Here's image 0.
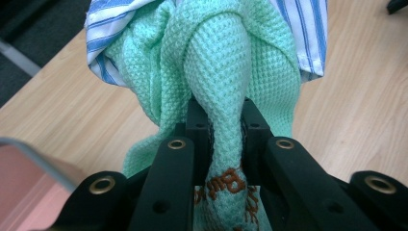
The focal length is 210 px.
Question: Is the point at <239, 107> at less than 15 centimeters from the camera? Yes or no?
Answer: yes

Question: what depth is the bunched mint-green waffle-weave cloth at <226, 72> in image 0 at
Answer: Its depth is about 8.3 centimeters.

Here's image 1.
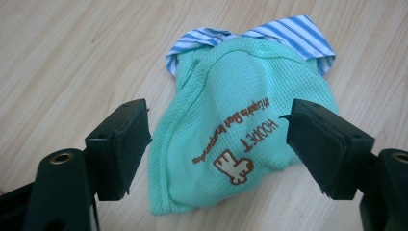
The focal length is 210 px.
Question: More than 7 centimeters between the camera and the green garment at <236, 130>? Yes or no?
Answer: yes

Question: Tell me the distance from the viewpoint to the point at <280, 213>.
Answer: Looks like 16.1 centimeters.

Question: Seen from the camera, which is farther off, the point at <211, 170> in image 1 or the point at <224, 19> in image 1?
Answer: That would be the point at <224, 19> in image 1.

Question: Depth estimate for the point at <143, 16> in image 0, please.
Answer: The camera is 10.5 centimeters from the point at <143, 16> in image 0.

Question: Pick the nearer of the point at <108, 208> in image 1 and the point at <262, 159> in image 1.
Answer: Looks like the point at <262, 159> in image 1.

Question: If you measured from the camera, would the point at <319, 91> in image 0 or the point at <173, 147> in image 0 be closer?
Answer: I'd say the point at <173, 147> in image 0.

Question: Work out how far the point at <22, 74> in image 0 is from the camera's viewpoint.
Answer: The depth is 133.1 centimeters.

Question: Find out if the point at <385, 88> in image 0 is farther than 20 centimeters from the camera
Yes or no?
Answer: yes

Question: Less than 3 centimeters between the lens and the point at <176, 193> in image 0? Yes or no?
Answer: no

